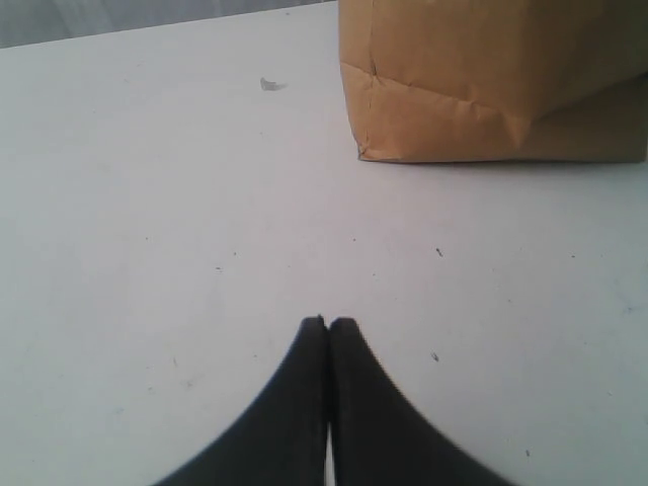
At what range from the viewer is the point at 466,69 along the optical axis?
28.2cm

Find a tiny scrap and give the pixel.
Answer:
(269,84)

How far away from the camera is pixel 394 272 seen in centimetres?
27.5

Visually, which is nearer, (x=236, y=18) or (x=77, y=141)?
(x=77, y=141)

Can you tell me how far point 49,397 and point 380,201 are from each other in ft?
0.689

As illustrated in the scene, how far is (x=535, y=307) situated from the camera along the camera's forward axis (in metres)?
0.249

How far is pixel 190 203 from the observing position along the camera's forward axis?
13.49 inches

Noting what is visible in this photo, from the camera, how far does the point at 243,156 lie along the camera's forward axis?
38.2 centimetres

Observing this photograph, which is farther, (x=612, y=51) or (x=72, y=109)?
(x=72, y=109)

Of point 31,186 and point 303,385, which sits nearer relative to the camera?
point 303,385

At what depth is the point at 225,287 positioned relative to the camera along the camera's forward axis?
278mm

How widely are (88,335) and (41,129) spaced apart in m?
0.268

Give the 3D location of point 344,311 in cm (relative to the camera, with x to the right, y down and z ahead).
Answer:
(1.2, 4.7, 25.7)

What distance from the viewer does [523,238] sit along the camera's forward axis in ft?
0.940

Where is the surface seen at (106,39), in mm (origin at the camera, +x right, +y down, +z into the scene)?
(-264, -221, 617)

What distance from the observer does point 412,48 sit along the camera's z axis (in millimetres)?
281

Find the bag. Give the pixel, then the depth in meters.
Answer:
(485,80), 0.283 meters

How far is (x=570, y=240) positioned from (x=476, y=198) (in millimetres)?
60

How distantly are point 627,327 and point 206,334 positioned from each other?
0.202 metres
